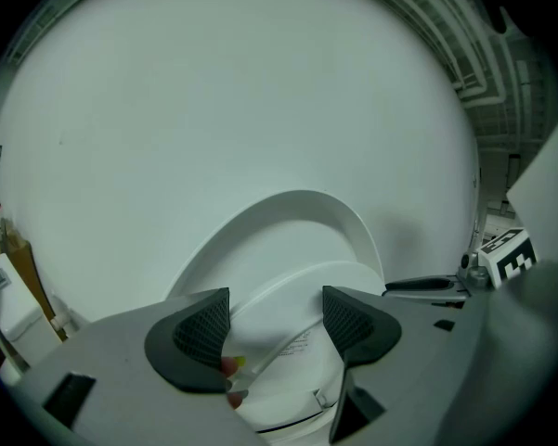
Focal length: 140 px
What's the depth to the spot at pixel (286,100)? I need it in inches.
about 8.6 in
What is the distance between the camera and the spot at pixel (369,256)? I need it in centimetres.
about 22.5 cm
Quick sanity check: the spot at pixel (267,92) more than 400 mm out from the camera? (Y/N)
N
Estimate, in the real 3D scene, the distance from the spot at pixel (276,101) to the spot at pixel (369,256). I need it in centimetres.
about 33.7 cm
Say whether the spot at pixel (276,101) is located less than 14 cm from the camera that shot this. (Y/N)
N
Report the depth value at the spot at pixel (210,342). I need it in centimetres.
about 5.9 cm
